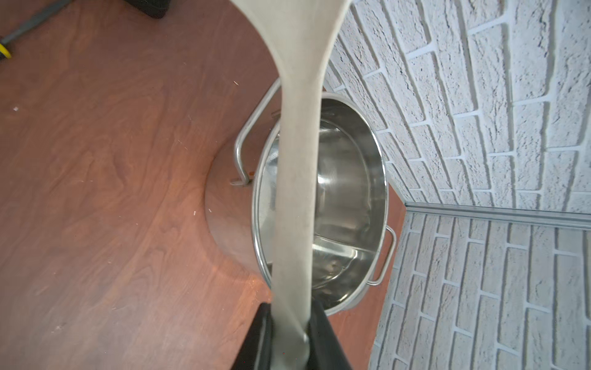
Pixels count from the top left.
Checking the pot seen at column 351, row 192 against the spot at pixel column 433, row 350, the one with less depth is the pot seen at column 351, row 192.
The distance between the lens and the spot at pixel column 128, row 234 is 26.5 centimetres.
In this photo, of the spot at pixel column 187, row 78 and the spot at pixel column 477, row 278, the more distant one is the spot at pixel column 477, row 278.
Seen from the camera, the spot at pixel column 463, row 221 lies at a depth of 71.2 centimetres.
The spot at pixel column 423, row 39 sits 36.4 centimetres from the camera.
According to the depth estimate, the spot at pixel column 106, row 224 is 25.1 centimetres from the camera.
